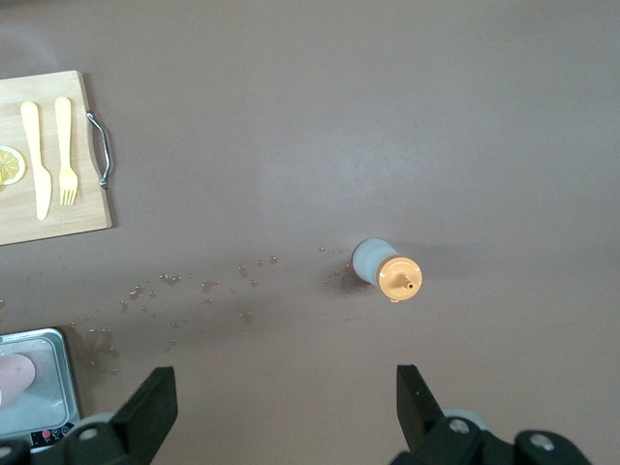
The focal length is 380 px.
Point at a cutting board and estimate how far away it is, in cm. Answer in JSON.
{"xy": [89, 213], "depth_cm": 57.0}
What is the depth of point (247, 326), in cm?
60.9
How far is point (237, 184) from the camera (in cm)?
59.3
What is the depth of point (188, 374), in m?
0.61
